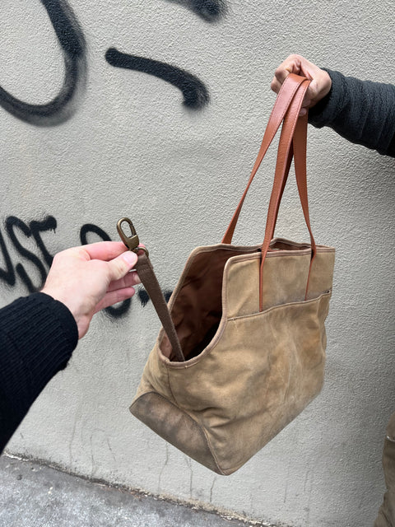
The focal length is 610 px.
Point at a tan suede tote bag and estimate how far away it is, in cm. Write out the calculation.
Pixel: (240, 325)
Edge pixels: (201, 460), (306, 81)
Apparent size = sqrt((306 - 201)^2 + (460 - 81)^2) = 393 px
Actual size: about 61.0 cm
Distance from the camera = focal length * actual size / apparent size = 610 * 61.0 / 393 = 94.7 cm
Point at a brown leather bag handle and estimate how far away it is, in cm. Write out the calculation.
Pixel: (282, 169)
Edge pixels: (261, 309), (305, 80)
Apparent size = sqrt((305 - 261)^2 + (309 - 80)^2) = 233 px
Actual size: about 35.4 cm
Distance from the camera = focal length * actual size / apparent size = 610 * 35.4 / 233 = 92.7 cm
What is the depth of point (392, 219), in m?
1.23
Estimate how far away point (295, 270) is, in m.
0.98
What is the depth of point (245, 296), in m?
0.90
